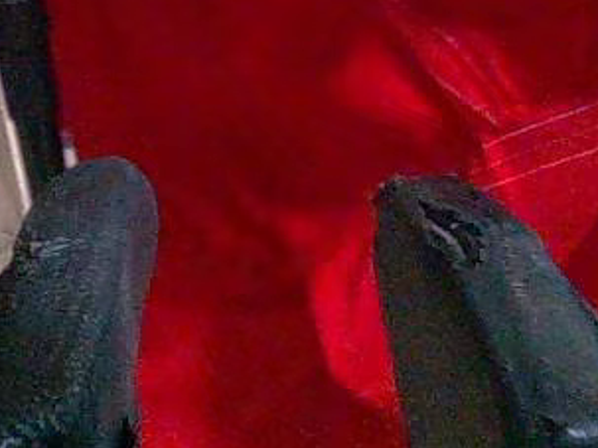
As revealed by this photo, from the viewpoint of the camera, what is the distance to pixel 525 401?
0.214ft

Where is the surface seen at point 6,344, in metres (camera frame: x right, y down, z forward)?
(-0.023, 0.010, 0.063)

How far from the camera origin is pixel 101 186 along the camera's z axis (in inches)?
3.33

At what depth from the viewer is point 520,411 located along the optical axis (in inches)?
2.56

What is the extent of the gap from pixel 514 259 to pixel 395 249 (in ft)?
0.059

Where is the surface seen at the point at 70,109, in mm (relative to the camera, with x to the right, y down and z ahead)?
(-121, -60, 412)

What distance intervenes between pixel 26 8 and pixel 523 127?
238 millimetres

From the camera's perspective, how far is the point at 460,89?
0.889 ft

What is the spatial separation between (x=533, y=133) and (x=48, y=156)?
0.270m

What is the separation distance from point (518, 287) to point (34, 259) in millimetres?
42

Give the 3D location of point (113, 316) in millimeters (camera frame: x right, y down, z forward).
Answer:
(-16, 8, 69)

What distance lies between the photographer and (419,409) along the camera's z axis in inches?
3.41

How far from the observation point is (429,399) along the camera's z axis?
0.273 ft

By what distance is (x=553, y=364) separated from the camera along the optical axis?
0.219 ft

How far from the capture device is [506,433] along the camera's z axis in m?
0.067

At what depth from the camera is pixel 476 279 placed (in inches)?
2.91

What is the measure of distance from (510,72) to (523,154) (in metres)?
0.027
